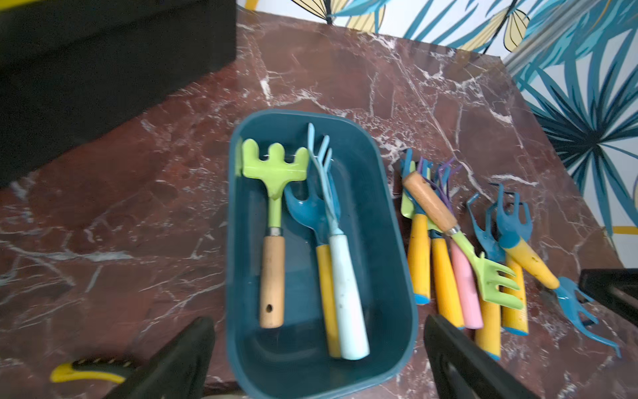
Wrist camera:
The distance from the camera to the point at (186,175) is 25.3 centimeters.
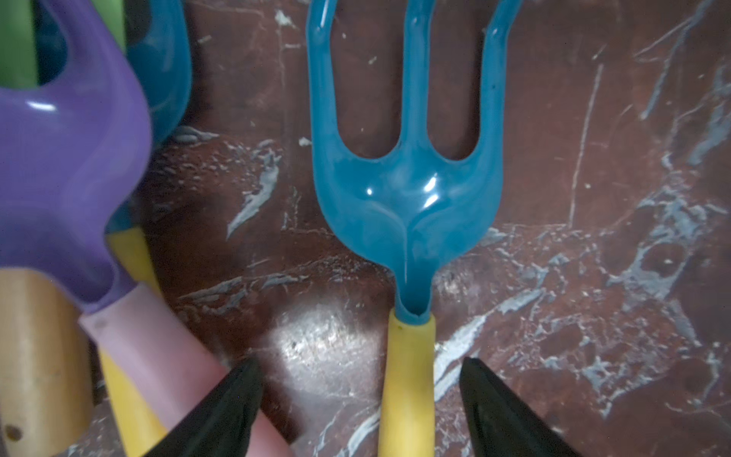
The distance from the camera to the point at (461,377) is 9.7 centimeters.
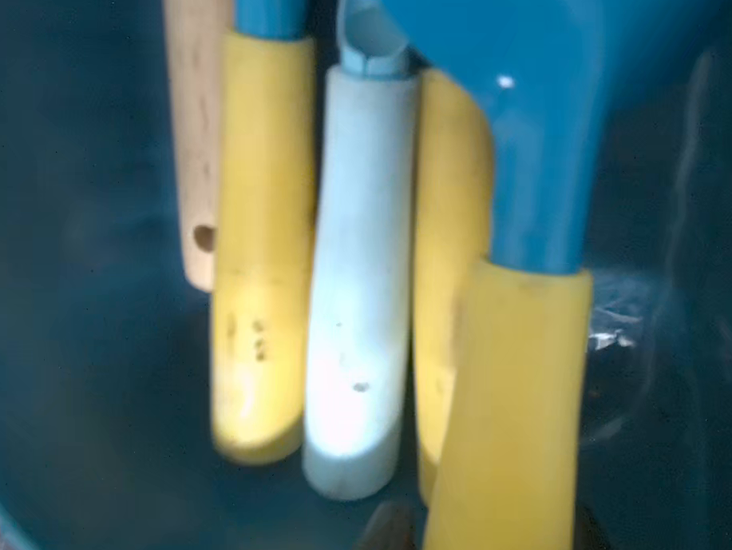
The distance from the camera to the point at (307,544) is 14.5 centimeters.
